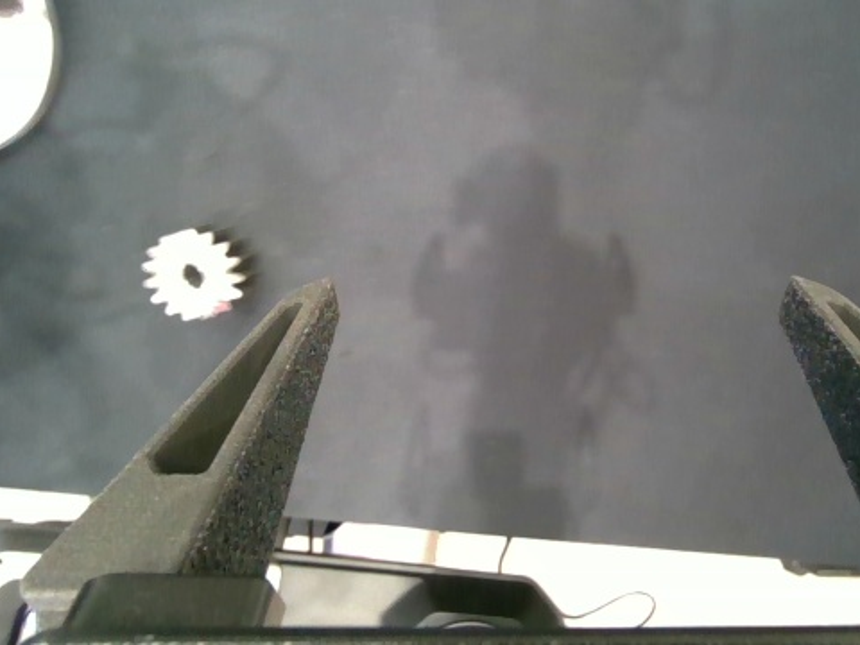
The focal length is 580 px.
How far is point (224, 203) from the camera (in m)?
0.339
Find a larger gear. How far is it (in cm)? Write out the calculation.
Location: (194, 266)
Edges: (178, 231), (207, 318)
Size in pixels = sqrt((207 - 178)^2 + (318 - 231)^2) = 92 px
True size: about 5.0 cm
Distance = focal length * true size / size in pixels = 580 * 5.0 / 92 = 31.5 cm
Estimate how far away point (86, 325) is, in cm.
35.6
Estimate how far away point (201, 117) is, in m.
0.326
